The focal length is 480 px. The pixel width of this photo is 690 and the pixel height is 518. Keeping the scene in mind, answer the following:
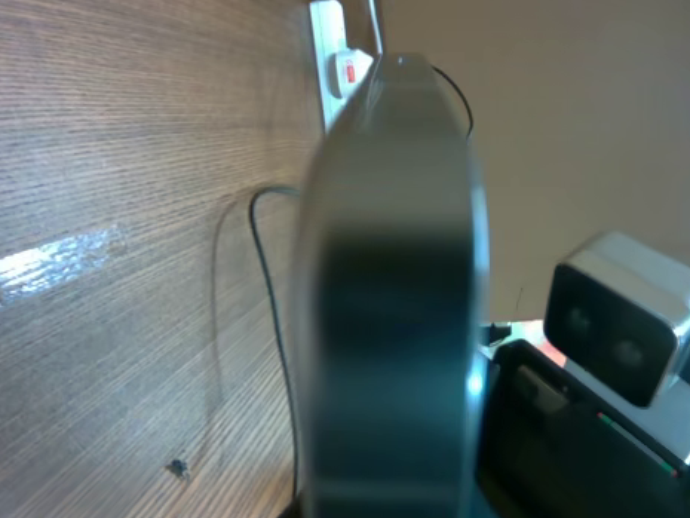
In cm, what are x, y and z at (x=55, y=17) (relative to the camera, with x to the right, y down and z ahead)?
(-12.5, -10.6, 22.3)

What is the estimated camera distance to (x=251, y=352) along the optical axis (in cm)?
37.1

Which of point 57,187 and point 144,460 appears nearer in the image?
point 57,187

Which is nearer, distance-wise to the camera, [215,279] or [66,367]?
[66,367]

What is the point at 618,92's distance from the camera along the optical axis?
2.465ft

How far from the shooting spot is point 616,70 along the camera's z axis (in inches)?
29.33

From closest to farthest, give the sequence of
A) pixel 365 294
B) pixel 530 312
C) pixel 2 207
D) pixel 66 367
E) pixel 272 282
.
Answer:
pixel 365 294
pixel 2 207
pixel 66 367
pixel 272 282
pixel 530 312

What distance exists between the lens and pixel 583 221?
81.8 cm

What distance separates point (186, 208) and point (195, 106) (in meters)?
0.068

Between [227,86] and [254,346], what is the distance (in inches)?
7.52

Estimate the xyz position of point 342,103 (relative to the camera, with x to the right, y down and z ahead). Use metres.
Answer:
(-0.002, -0.174, 0.541)

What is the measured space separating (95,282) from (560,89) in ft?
2.556

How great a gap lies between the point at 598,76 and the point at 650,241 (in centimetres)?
30.0

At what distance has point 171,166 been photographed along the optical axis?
0.956ft

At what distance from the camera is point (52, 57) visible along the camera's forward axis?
0.725 ft

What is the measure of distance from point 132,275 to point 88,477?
9.5cm

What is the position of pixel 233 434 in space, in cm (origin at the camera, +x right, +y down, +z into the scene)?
(-7.6, 12.1, 34.1)

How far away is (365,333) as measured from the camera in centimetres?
4.8

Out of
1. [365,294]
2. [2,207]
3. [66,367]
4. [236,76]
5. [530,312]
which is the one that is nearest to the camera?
[365,294]

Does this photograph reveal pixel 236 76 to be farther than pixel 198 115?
Yes

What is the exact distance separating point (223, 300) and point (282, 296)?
0.091 meters

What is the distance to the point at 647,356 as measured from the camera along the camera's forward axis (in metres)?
0.125

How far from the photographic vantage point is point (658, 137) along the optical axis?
0.750 metres
